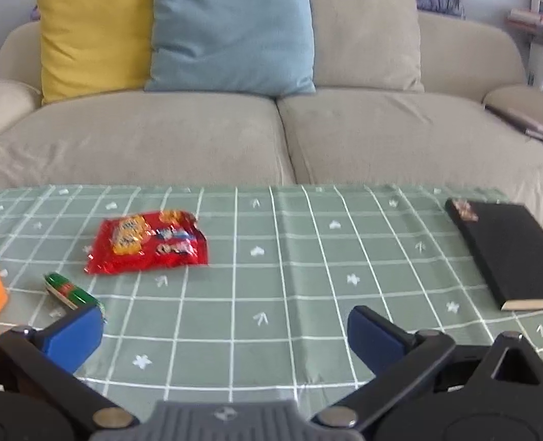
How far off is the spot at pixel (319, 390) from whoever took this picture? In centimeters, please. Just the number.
26.4
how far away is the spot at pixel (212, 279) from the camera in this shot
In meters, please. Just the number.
0.367
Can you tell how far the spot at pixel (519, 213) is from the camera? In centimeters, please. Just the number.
46.7
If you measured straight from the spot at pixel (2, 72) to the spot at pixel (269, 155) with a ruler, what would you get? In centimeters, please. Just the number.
107.4
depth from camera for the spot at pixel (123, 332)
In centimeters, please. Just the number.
30.0
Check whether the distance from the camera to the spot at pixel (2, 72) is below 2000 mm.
yes
